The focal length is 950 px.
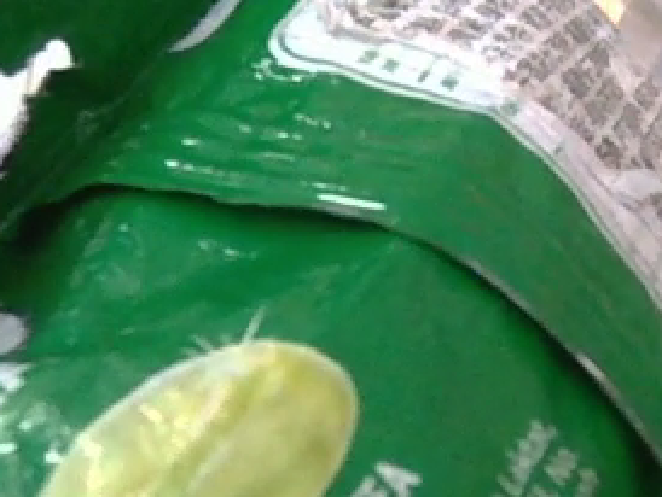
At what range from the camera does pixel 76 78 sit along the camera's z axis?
0.07 meters

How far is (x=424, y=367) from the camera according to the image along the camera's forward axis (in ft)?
0.18

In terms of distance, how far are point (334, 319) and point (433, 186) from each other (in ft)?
0.04

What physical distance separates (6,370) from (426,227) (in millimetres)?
26

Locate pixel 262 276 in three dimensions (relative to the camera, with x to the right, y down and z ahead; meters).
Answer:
(-0.004, 0.002, 0.060)

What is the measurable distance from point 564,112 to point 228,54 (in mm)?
26

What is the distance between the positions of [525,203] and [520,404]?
15 mm

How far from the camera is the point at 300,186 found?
0.209 ft

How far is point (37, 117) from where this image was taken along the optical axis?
0.237 feet

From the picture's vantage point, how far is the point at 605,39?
82 millimetres

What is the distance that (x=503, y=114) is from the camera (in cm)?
6.9

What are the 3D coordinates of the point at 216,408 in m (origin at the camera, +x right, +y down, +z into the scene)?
(-0.006, 0.009, 0.051)

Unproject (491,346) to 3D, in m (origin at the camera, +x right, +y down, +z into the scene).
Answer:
(0.010, 0.006, 0.059)

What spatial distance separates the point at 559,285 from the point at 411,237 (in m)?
0.01

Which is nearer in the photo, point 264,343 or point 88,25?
point 264,343

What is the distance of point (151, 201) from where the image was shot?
0.219 ft

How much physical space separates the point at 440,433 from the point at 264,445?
0.034 feet

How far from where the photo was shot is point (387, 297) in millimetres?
57

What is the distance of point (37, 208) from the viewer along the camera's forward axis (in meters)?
0.07
